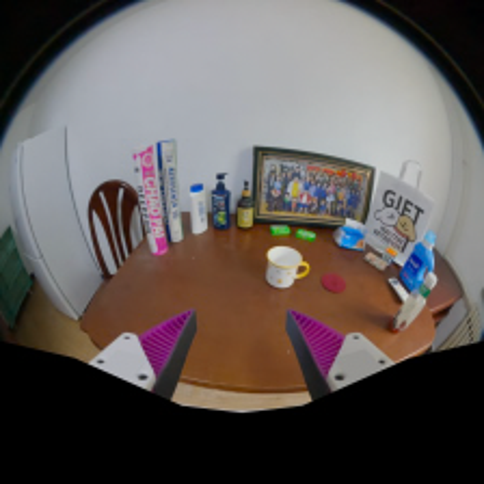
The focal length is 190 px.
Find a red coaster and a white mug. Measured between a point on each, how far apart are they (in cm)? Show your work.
Red coaster: pixel (333, 284), depth ≈ 54.3 cm
White mug: pixel (281, 275), depth ≈ 50.4 cm
Gap in the image plane ≈ 18.8 cm
Depth gap = 54.3 - 50.4 = 3.9 cm
Straight-line distance = √(gap in the image plane² + depth gap²) = √(18.8² + 3.9²) = 19.2 cm
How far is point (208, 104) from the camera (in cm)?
65.8
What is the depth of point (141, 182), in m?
0.49
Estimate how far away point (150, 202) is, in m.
0.53
